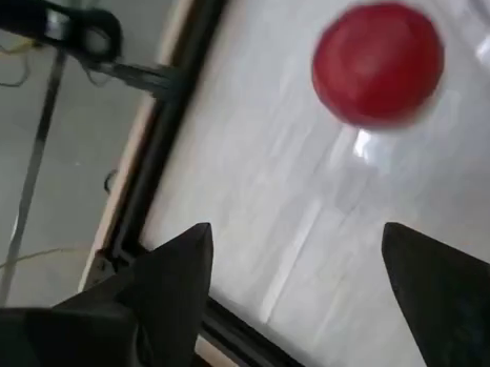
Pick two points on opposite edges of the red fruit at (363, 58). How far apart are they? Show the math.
Actual span ≈ 6.6 cm
Edges: (318, 41), (436, 87)
Apparent span = √((436 − 318)² + (87 − 41)²) = 127 px
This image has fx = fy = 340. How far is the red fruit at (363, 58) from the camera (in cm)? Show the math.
Depth = focal length × actual span ÷ apparent span = 340 × 6.6 ÷ 127 = 17.7 cm
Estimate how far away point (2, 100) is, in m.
1.740
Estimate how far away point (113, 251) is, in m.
0.304
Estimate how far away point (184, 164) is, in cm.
28.9
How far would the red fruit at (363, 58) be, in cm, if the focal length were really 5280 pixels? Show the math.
Depth = focal length × actual span ÷ apparent span = 5280 × 6.6 ÷ 127 = 274.4 cm
